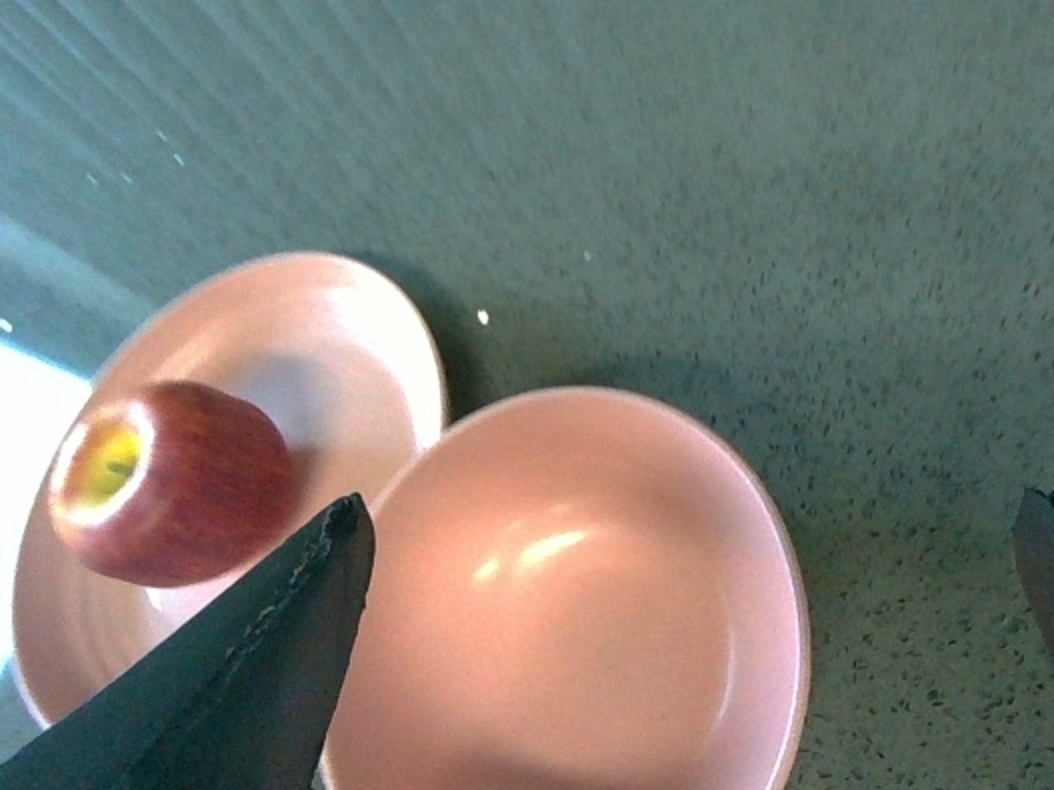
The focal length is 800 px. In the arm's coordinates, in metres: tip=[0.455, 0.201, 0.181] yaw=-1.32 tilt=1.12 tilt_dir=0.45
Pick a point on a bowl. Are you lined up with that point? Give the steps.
Bowl: at (775, 545)
Going straight down, the gripper lands at: (800, 653)
Gap right in the picture ≈ -0.003 m
Gap up in the picture ≈ 0.025 m
Picture right, in the arm's axes = (cos(yaw), sin(yaw)) = (cos(-1.32), sin(-1.32)) = (0.248, -0.969)
Picture up, in the arm's axes = (-sin(yaw), cos(yaw)) = (0.969, 0.248)
Move = gap right * picture right + gap up * picture up = -0.003 * (0.248, -0.969) + 0.025 * (0.969, 0.248) = (0.023, 0.009) m
New position = tip + move = (0.455, 0.201) + (0.023, 0.009) = (0.478, 0.210) m
Length of the move = sqrt(0.023^2 + 0.009^2) = 0.025 m
Lined up (within 0.02 m)? 0.025 >= 0.02, so no
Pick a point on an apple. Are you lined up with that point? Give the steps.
Apple: at (175, 485)
Going straight down, the gripper lands at: (800, 653)
Gap right in the picture ≈ -0.198 m
Gap up in the picture ≈ 0.061 m
Picture right, in the arm's axes = (cos(yaw), sin(yaw)) = (cos(-1.32), sin(-1.32)) = (0.248, -0.969)
Picture up, in the arm's axes = (-sin(yaw), cos(yaw)) = (0.969, 0.248)
Move = gap right * picture right + gap up * picture up = -0.198 * (0.248, -0.969) + 0.061 * (0.969, 0.248) = (0.010, 0.207) m
New position = tip + move = (0.455, 0.201) + (0.010, 0.207) = (0.465, 0.408) m
Length of the move = sqrt(0.010^2 + 0.207^2) = 0.207 m
Lined up (within 0.02 m)? 0.207 >= 0.02, so no
